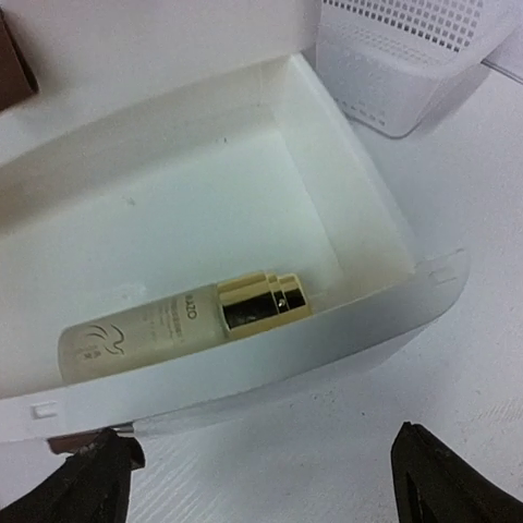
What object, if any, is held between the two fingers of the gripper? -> No object
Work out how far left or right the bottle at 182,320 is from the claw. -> 2.9cm to the left
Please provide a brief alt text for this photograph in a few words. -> Gold-capped bottle lying in an open container
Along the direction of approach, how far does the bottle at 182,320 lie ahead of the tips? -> ~4.8cm
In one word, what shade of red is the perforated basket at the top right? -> White
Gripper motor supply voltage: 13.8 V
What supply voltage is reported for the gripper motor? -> The reported gripper motor supply voltage is 13.8 V.
